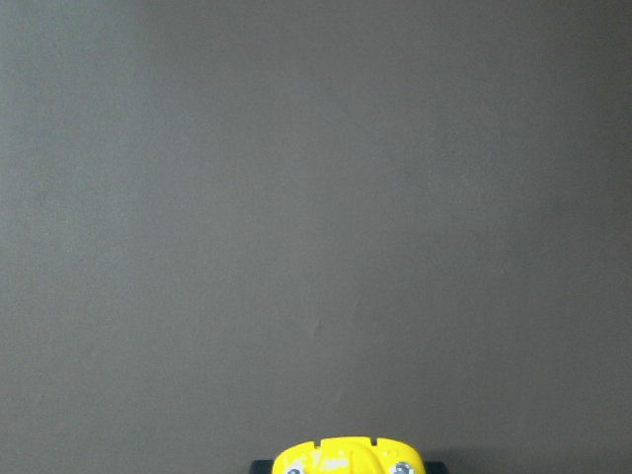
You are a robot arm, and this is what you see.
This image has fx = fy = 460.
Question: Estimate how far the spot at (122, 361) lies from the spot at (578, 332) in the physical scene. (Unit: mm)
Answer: 210mm

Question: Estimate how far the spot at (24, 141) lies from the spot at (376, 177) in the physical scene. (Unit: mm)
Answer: 175mm

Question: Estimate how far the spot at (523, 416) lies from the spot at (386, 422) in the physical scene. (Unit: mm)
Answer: 62mm

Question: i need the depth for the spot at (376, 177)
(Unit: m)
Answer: 0.226m

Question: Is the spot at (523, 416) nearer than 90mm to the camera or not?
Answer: no

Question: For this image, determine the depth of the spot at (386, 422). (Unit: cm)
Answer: 20.5cm

